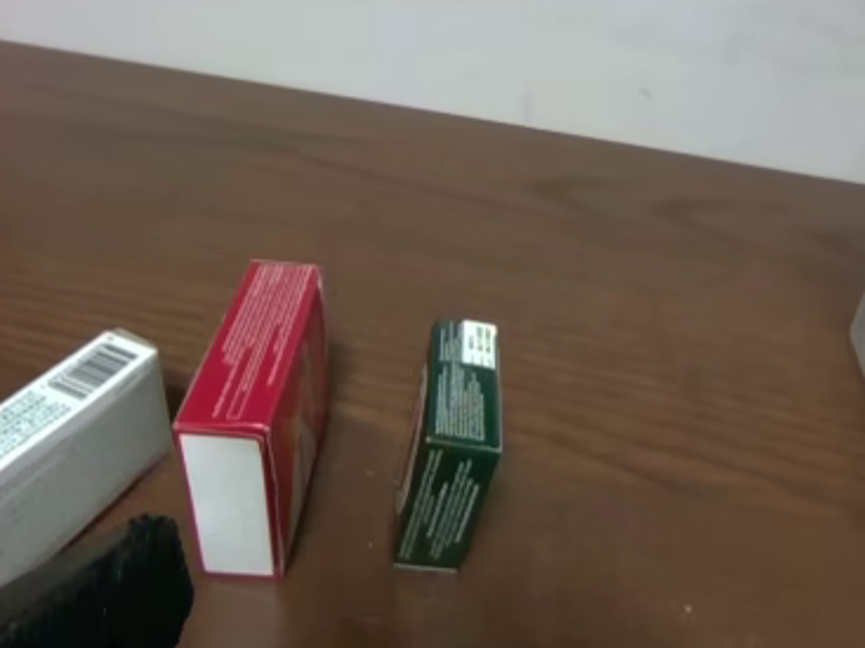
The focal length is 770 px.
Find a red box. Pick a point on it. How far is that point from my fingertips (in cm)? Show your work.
Where the fingertips would meet: at (525, 551), depth: about 9.5 cm
Red box: at (251, 422), depth: about 22.3 cm
Forward = object depth - fingertip depth = 22.3 - 9.5 = 12.8 cm
Right of the fingertips: about -8.1 cm
Down from the fingertips: about 0.8 cm
Total distance = sqrt(forward^2 + right^2 + down^2) = sqrt(12.8^2 + (-8.1)^2 + 0.8^2) = 15.2 cm
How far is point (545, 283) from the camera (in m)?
0.431
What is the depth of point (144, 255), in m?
0.405
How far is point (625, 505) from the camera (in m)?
0.308
